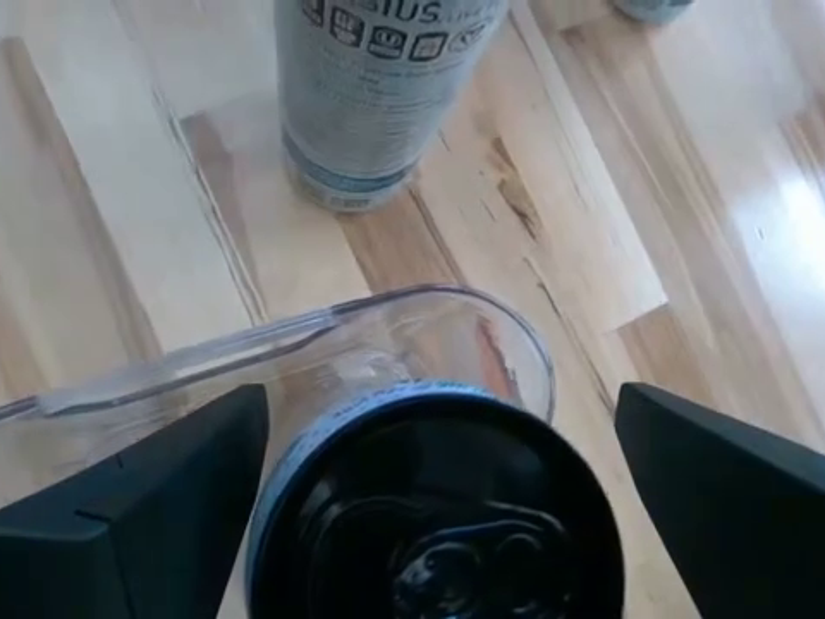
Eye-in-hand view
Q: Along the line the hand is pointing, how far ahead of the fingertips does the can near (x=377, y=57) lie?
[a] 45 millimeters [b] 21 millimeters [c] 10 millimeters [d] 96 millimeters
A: a
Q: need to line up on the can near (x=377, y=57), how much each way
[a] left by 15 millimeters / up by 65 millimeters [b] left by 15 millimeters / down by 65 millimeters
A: a
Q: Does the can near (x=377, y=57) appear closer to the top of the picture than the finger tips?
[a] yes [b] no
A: a
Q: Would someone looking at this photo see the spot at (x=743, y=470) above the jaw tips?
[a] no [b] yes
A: a
